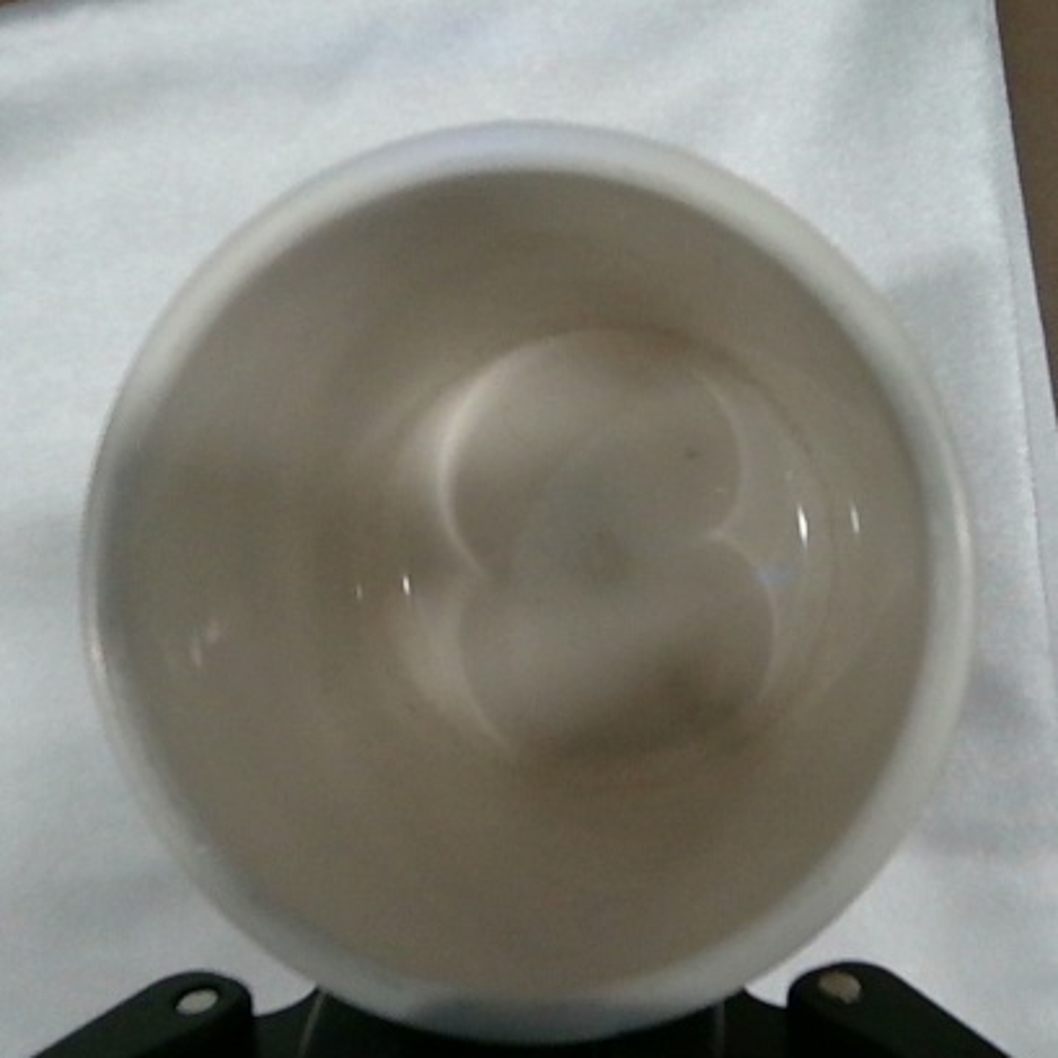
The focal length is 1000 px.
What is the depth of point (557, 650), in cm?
19.8
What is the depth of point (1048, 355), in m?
0.230
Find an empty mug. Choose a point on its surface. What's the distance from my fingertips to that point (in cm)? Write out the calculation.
Where the fingertips would meet: pixel (542, 901), depth ≈ 16.4 cm
Empty mug: pixel (526, 575), depth ≈ 19.9 cm
Forward = object depth - fingertip depth = 19.9 - 16.4 = 3.5 cm
Right of the fingertips ≈ -0.5 cm
Down from the fingertips ≈ -5.2 cm
Total distance = √(forward² + right² + down²) = √(3.5² + (-0.5)² + (-5.2)²) = 6.3 cm
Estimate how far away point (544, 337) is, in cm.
19.0
